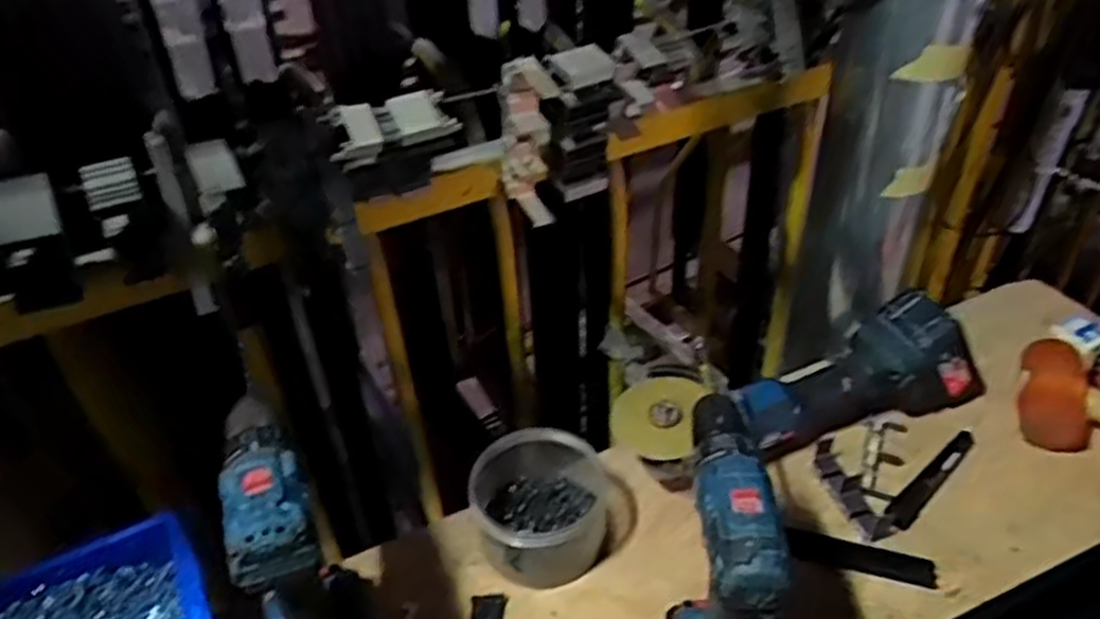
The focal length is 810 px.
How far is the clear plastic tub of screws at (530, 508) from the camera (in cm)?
69.8
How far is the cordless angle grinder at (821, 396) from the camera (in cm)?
76.4
